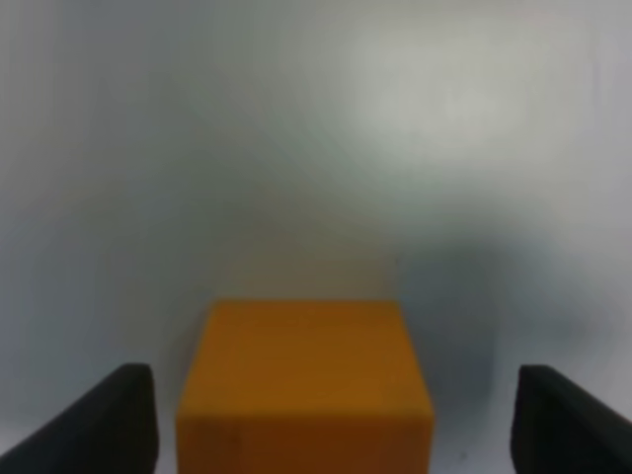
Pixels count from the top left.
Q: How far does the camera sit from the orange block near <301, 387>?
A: 10.8 cm.
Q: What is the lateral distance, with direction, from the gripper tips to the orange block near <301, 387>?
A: Left by 0.7 cm.
